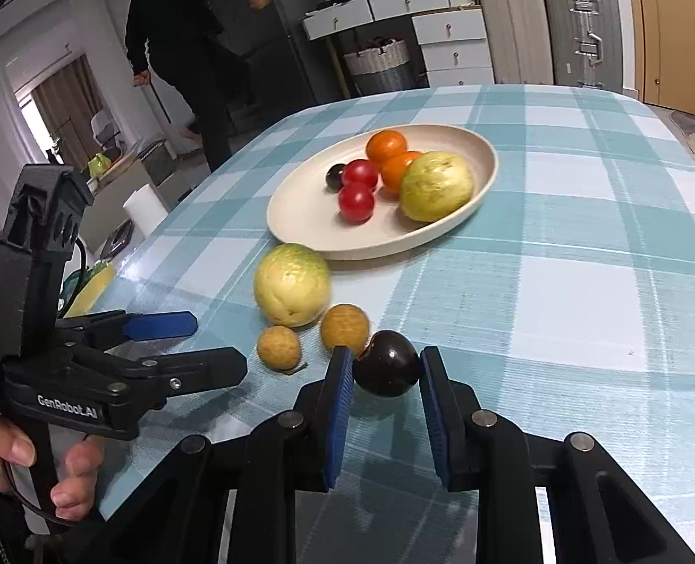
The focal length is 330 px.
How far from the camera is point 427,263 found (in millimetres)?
223

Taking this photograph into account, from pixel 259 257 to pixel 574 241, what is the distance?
0.266m

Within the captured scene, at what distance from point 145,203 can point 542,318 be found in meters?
0.731

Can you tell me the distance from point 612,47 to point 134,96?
4080 millimetres

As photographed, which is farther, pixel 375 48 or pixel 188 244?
pixel 375 48

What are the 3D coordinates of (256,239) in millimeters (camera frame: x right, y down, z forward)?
(-92, -42, 321)

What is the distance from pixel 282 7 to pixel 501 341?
220.3cm

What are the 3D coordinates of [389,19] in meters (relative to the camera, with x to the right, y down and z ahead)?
(0.195, -1.546, 1.455)

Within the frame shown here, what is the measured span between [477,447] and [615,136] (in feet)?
1.328

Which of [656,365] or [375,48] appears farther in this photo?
[375,48]

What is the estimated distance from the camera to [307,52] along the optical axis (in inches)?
67.16

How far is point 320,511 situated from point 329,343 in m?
0.093

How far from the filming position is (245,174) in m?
0.480

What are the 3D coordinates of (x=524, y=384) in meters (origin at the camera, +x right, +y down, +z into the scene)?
(0.092, 0.055, 0.148)

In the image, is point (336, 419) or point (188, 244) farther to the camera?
point (188, 244)

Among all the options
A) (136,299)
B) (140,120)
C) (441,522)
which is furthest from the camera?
(140,120)

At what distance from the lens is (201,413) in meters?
0.195

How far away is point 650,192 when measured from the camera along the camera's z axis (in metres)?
0.189

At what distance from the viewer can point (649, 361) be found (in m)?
0.117

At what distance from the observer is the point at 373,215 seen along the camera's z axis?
0.276 metres

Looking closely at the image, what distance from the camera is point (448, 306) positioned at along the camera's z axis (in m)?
0.194

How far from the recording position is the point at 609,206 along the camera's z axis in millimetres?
200

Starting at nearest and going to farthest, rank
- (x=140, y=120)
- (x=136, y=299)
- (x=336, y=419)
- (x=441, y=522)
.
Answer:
(x=336, y=419) → (x=441, y=522) → (x=136, y=299) → (x=140, y=120)
